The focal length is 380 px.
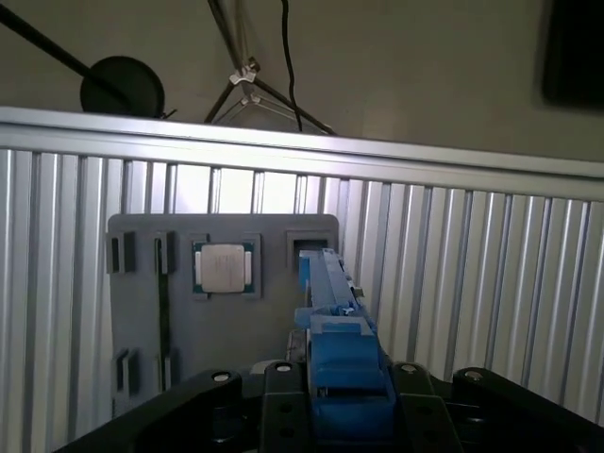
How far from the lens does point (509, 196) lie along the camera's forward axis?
362mm

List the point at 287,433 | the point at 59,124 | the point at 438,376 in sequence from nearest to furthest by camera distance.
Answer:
the point at 287,433 < the point at 59,124 < the point at 438,376

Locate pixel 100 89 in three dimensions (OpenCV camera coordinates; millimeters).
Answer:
(-580, -412, 1069)

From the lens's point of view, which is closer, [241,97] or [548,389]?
[548,389]

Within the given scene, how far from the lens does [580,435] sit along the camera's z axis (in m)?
0.082

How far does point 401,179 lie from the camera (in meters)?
0.352

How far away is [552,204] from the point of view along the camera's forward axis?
14.24 inches

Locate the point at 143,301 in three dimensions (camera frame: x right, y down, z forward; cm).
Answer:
(-14.2, 6.3, 33.6)

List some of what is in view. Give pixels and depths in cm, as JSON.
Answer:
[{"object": "tray", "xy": [142, 322], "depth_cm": 33.8}]

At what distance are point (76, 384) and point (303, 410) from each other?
0.348 m

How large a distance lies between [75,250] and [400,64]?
1.117 m

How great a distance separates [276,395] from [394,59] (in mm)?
1255

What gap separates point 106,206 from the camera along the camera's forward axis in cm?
33.8

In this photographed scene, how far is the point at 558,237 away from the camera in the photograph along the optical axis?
36.4 centimetres

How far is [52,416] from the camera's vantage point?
34.6 cm

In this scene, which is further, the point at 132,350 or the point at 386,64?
the point at 386,64

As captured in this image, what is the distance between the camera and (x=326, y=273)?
19.5 cm

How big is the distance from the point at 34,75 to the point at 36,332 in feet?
3.690
